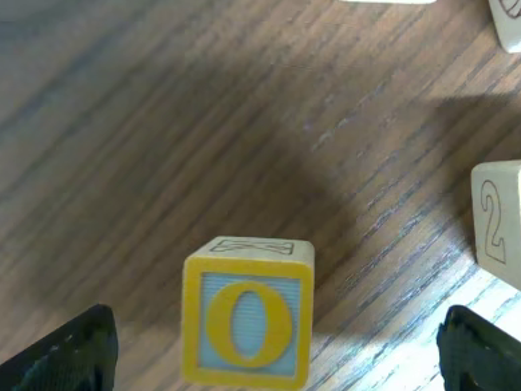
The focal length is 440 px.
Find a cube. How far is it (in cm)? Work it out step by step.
Pixel: (248, 275)
Opposite edges: (183, 309), (311, 316)
Apparent size = √((311 - 183)² + (316 - 309)²) = 128 px
Actual size ≈ 2.9 cm
Distance = focal length · actual size / apparent size = 440 · 2.9 / 128 = 10.0 cm
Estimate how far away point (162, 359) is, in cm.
13.0
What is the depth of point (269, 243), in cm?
11.4
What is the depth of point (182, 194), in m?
0.13
